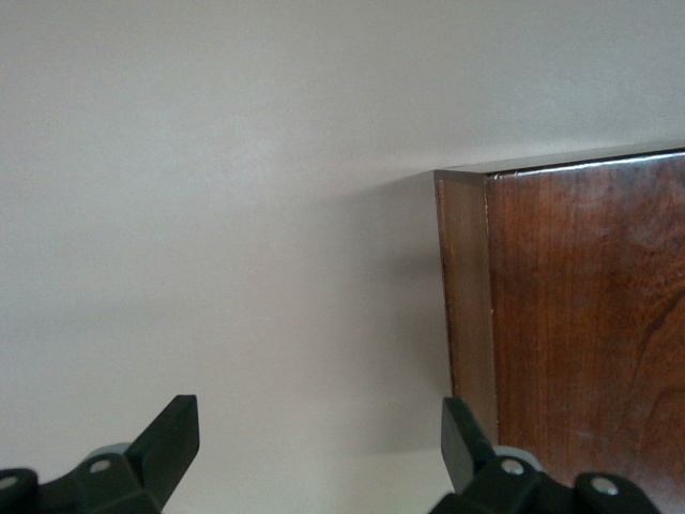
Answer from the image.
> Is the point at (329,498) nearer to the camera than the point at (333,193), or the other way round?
The point at (333,193)
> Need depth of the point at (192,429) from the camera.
Around 0.149 m
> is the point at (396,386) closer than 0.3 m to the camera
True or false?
False
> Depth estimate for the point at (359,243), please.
Around 0.551 m
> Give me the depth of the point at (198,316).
Around 0.579 m
